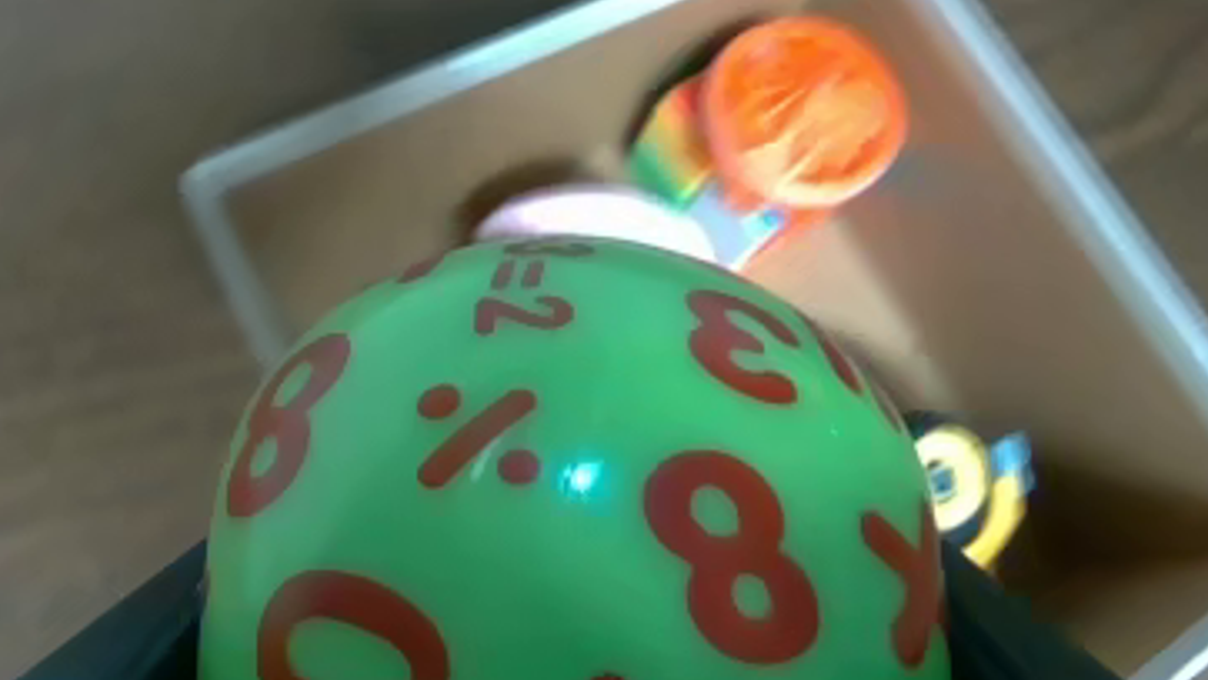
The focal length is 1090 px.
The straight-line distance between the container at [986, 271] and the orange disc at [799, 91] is 7 centimeters.
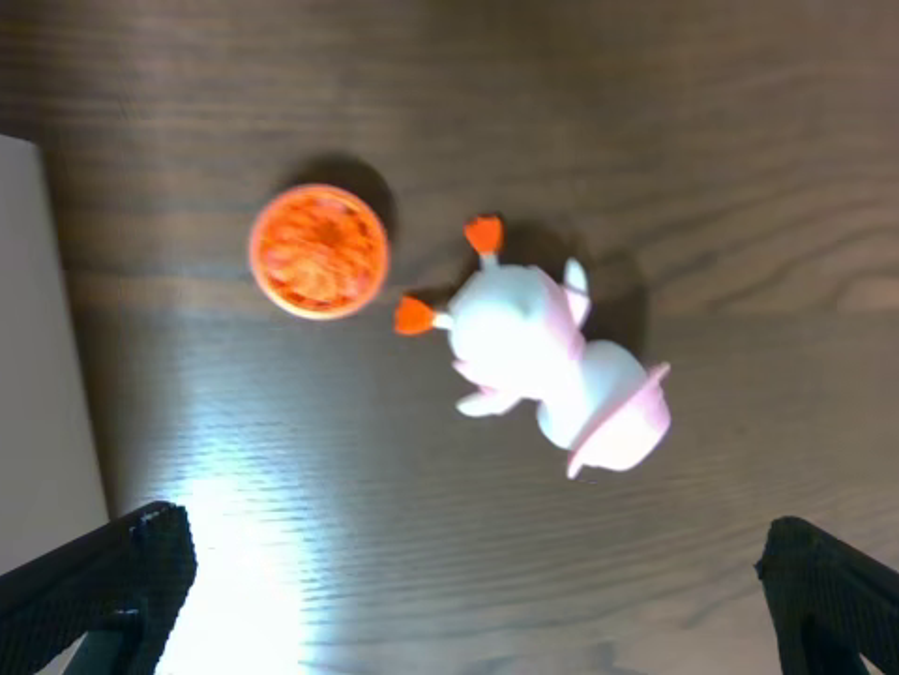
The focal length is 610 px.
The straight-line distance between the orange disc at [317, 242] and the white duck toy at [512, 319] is 8 centimeters.
